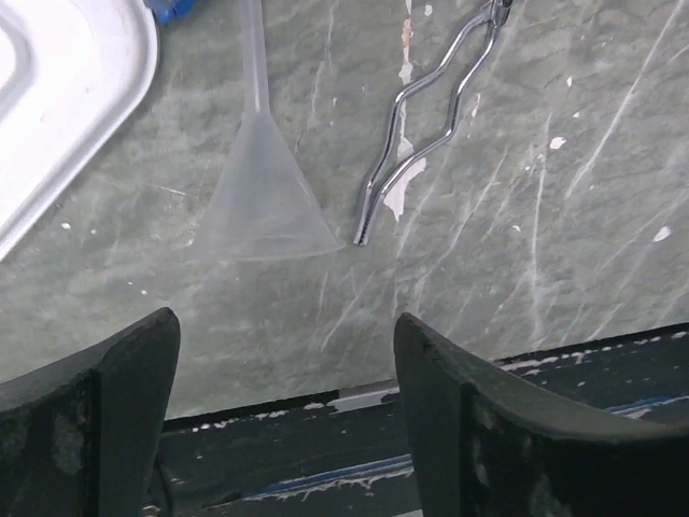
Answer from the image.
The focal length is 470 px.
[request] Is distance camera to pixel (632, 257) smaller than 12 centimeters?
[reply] no
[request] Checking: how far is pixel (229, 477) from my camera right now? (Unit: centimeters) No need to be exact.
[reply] 27 centimeters from the camera.
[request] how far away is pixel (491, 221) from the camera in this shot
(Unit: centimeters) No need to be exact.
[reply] 25 centimeters or so.
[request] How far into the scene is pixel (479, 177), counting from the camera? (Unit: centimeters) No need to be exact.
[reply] It's 24 centimeters away.
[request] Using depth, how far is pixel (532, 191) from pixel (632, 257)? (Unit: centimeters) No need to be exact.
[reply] Looks like 9 centimeters.
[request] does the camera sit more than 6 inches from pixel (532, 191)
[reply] yes
